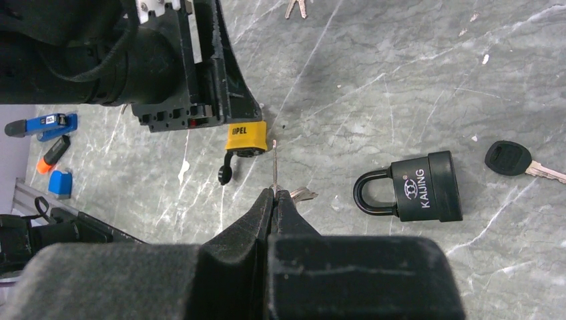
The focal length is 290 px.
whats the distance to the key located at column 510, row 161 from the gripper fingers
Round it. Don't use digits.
twenty centimetres

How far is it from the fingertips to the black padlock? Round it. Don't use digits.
fifteen centimetres

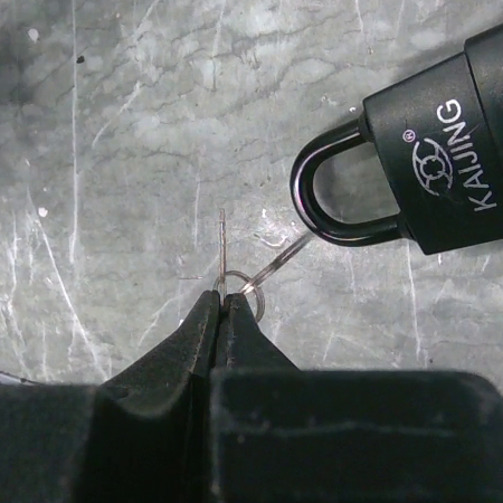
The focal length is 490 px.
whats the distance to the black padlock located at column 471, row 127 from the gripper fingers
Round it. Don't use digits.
eight centimetres

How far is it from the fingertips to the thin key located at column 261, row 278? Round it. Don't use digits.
seven centimetres

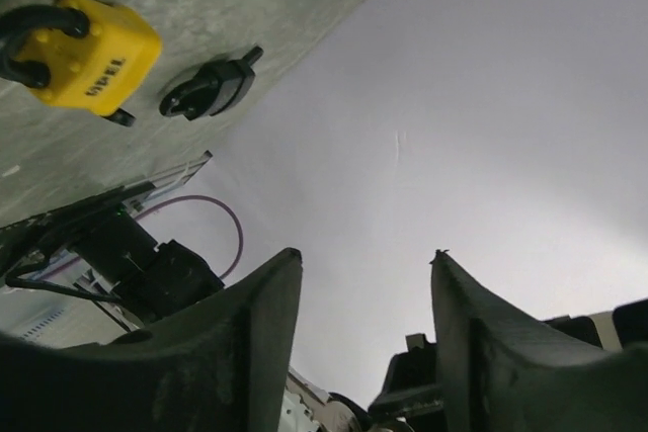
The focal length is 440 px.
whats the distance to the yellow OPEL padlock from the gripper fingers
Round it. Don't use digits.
fourteen centimetres

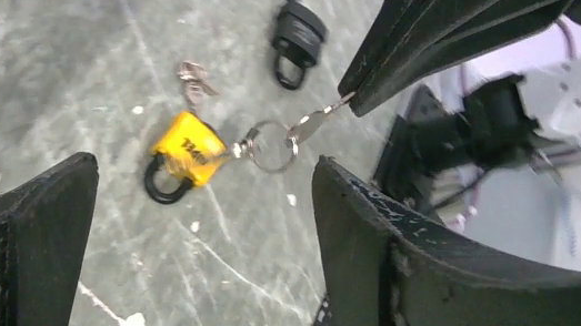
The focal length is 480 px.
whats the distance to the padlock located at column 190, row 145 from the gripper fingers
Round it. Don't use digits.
nineteen centimetres

